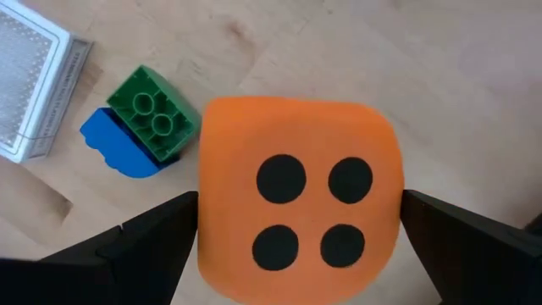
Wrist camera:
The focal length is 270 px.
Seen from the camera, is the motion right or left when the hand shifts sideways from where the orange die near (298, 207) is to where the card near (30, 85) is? left
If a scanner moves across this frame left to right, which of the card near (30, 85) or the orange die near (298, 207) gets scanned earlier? the card
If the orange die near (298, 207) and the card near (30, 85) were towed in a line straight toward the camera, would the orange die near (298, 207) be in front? yes
